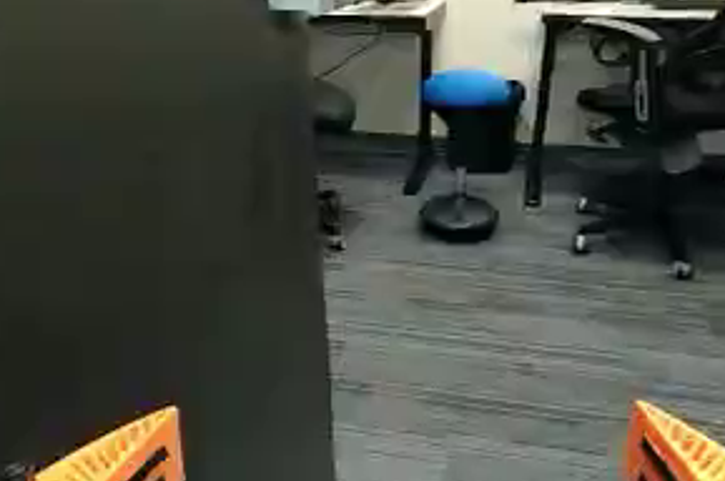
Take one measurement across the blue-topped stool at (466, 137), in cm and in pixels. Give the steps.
Actual size ≈ 61.6 cm
Edges: (451, 241), (476, 70)
Size in pixels = sqrt((476 - 451)^2 + (241 - 70)^2) = 173 px
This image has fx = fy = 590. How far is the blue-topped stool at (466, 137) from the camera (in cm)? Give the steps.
Depth = focal length * actual size / size in pixels = 590 * 61.6 / 173 = 210.1 cm
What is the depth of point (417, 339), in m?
1.741
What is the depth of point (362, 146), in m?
3.282
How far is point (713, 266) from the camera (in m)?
2.108
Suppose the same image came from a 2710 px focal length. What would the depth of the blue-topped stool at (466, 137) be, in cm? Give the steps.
Depth = focal length * actual size / size in pixels = 2710 * 61.6 / 173 = 964.9 cm
